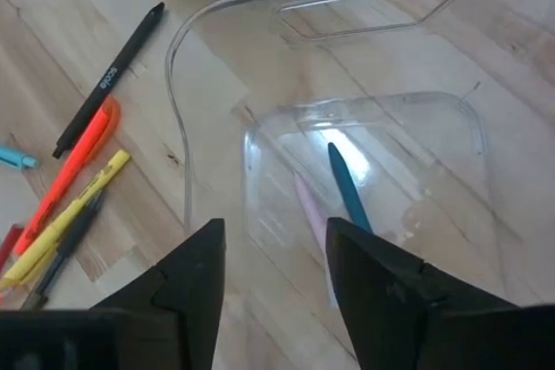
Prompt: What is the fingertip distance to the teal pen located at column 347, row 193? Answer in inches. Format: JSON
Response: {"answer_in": 5.3}

